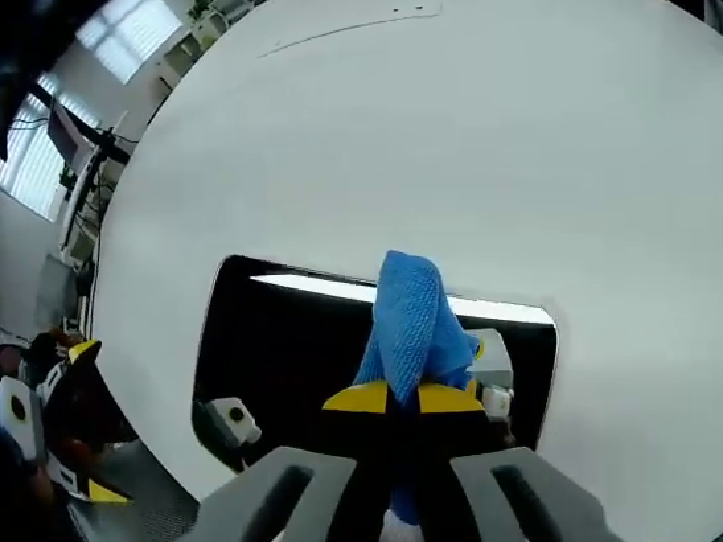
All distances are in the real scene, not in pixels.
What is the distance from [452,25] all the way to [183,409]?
0.486 m

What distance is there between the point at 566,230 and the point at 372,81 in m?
0.211

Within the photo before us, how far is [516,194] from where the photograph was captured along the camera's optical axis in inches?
5.53

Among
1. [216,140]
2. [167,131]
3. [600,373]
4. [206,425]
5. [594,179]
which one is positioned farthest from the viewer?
[167,131]

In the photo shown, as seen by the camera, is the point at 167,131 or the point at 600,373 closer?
the point at 600,373

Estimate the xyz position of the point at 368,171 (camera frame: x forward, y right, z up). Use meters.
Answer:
(0.183, 0.004, 0.069)

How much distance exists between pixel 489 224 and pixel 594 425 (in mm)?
130

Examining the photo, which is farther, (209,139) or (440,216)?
(209,139)

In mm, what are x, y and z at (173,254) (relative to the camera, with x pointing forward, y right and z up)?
(249, -202, 15)

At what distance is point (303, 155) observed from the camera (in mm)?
213

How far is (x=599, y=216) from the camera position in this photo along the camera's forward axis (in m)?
0.117

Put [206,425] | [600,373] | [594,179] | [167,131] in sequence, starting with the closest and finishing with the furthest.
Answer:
1. [600,373]
2. [594,179]
3. [206,425]
4. [167,131]

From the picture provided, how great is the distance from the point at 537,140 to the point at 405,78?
0.132m

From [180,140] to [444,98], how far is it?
409 millimetres

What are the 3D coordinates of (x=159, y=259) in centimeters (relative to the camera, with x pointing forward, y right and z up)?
(26.1, -23.6, 1.0)

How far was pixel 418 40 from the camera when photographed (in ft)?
0.725

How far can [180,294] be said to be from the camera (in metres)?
0.226

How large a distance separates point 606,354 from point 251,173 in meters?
0.297

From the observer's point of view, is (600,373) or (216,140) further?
(216,140)

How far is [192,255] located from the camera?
23.3 centimetres

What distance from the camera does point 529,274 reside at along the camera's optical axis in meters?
0.126

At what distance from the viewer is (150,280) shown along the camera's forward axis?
0.260m

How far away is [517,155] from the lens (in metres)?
0.147
